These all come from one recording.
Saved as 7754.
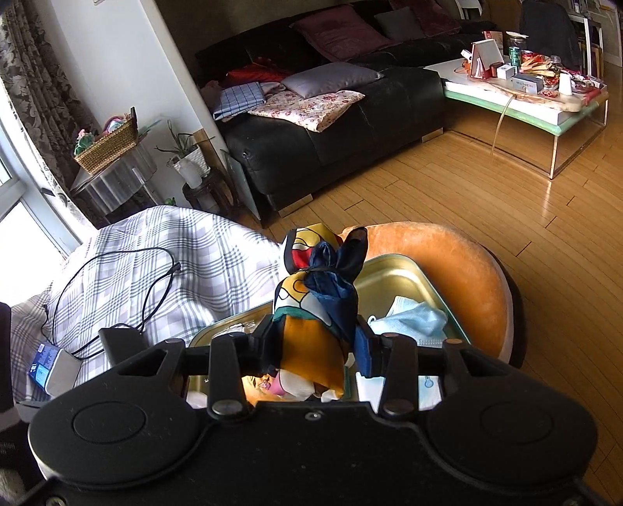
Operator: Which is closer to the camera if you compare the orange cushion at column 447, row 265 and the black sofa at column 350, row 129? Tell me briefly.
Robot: The orange cushion, I think.
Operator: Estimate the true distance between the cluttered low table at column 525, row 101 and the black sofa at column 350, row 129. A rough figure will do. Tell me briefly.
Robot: Best guess: 703 mm.
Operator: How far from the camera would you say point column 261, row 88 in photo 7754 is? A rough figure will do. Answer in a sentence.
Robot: It's 1206 mm away.
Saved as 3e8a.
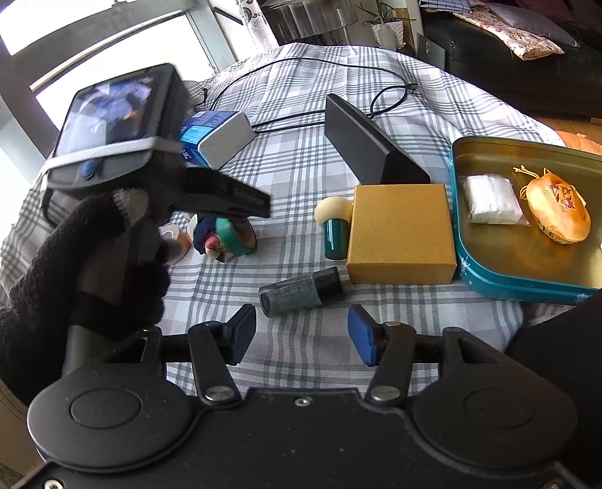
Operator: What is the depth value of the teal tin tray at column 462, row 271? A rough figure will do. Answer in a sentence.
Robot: The depth is 189 mm.
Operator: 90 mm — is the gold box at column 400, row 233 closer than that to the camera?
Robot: Nope
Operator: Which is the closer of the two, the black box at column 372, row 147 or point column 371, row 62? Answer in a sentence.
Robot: The closer one is the black box at column 372, row 147.
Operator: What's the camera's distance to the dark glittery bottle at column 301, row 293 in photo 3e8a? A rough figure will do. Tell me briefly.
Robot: Roughly 224 mm.
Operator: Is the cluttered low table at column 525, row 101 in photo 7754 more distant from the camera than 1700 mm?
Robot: Nope
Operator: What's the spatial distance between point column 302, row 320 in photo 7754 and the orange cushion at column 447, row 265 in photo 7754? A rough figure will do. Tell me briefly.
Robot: ~257 mm
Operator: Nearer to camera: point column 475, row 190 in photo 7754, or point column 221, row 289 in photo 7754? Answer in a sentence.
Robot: Point column 221, row 289 in photo 7754 is nearer.
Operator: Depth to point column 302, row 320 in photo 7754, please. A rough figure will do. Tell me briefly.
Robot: About 112 mm.
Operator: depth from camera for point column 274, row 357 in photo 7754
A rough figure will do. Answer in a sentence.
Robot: Its depth is about 106 mm.
